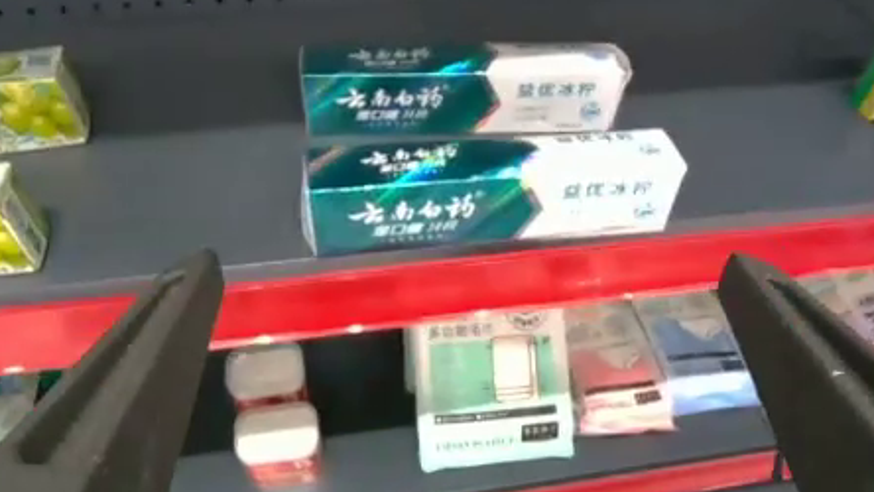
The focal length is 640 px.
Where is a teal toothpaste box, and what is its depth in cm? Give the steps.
Position in the image: (481, 89)
Edges: (304, 92), (624, 86)
Size in the image = sqrt((624 - 304)^2 + (92 - 86)^2) = 320 px
Actual size: about 21.5 cm
Distance from the camera = focal length * actual size / size in the image = 640 * 21.5 / 320 = 43.0 cm
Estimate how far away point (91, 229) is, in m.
0.377
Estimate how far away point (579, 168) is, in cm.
35.9
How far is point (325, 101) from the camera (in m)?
0.416
